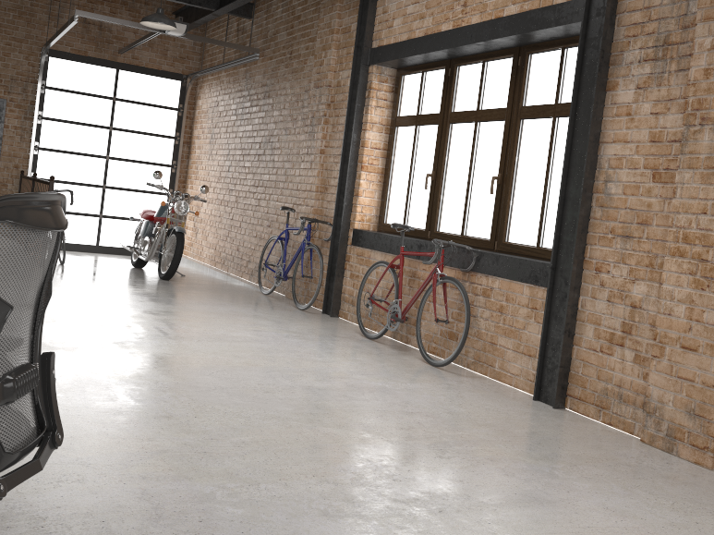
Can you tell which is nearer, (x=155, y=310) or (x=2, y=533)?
(x=2, y=533)

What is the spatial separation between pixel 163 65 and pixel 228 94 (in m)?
2.01

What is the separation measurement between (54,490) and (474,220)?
14.8 ft

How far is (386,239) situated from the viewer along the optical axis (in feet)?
24.8

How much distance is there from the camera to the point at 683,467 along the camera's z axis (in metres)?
4.27

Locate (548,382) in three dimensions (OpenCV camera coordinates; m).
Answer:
(1.26, 0.76, 5.41)

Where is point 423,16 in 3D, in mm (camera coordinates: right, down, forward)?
(600, -2266, 7272)

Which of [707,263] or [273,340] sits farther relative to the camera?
[273,340]

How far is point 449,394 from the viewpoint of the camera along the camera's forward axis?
5.36 m

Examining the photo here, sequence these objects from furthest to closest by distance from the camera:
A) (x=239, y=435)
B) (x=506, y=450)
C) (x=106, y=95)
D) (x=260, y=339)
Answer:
(x=106, y=95) > (x=260, y=339) > (x=506, y=450) > (x=239, y=435)

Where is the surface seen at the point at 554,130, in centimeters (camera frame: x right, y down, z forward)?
(147, -102, 601)

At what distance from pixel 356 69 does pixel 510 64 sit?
2.18 metres

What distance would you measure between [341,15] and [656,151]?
4.94m

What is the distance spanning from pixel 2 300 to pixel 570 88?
16.0ft

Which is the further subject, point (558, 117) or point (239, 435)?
point (558, 117)

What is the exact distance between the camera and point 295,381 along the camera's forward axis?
521cm

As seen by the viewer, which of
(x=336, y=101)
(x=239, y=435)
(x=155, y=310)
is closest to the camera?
(x=239, y=435)

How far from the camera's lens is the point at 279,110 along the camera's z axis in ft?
33.6

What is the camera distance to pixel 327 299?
8.47 metres

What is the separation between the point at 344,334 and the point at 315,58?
3566 mm

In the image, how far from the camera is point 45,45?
39.6ft

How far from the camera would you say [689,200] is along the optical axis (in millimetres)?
4490

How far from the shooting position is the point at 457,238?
700cm
